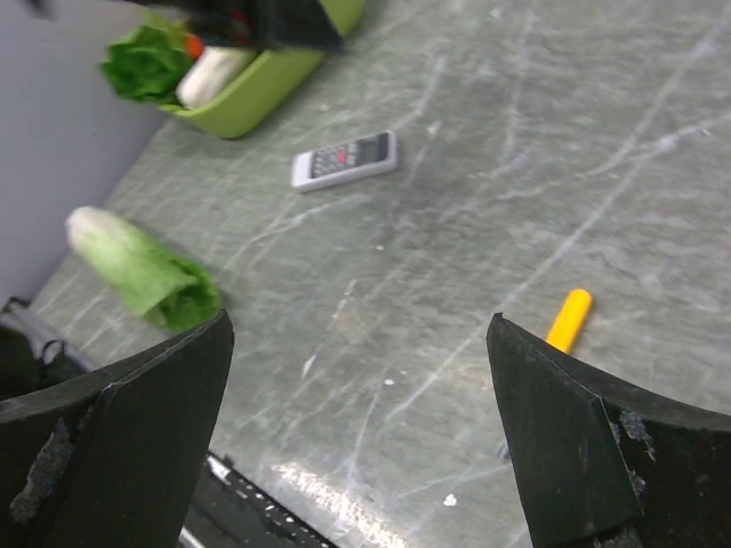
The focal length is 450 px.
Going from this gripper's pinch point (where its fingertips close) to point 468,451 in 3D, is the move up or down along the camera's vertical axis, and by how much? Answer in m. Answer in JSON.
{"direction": "down", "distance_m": 0.122}

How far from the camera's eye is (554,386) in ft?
0.311

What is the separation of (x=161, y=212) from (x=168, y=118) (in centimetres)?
22.3

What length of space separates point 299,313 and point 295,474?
0.156 metres

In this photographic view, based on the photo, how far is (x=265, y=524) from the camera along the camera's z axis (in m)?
0.381

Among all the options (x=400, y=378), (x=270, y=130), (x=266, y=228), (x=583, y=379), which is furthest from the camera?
(x=270, y=130)

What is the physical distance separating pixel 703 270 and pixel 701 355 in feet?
0.227

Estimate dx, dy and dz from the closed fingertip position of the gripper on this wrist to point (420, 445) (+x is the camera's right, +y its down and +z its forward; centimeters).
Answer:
(4.4, 12.3, 21.5)

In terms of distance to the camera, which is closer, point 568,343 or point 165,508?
point 165,508

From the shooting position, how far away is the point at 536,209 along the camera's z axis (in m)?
0.422

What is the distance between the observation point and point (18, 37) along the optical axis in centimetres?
61.8

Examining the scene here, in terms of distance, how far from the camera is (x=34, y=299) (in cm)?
67.4

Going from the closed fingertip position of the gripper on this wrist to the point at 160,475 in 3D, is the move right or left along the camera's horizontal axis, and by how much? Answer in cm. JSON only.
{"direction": "left", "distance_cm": 4.4}

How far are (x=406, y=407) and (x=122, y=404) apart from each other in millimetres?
319

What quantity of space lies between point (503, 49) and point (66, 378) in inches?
26.19

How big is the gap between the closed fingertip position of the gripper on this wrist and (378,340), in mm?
276

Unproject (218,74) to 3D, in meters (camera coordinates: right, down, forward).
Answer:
(-0.202, -0.256, 0.579)

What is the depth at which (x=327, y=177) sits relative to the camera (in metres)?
0.528

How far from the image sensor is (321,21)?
35.0 cm

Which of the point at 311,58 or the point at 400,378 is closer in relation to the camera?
the point at 400,378

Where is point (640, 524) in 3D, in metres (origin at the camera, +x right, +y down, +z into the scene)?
(0.041, 0.039, 0.069)

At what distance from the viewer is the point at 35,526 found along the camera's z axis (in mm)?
68

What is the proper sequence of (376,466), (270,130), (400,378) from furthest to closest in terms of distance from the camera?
(270,130) → (400,378) → (376,466)

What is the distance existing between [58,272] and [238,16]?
22.25 inches

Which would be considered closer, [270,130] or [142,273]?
[142,273]

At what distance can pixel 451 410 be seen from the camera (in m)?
0.368

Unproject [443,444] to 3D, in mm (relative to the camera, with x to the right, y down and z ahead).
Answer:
(56, 138, 358)
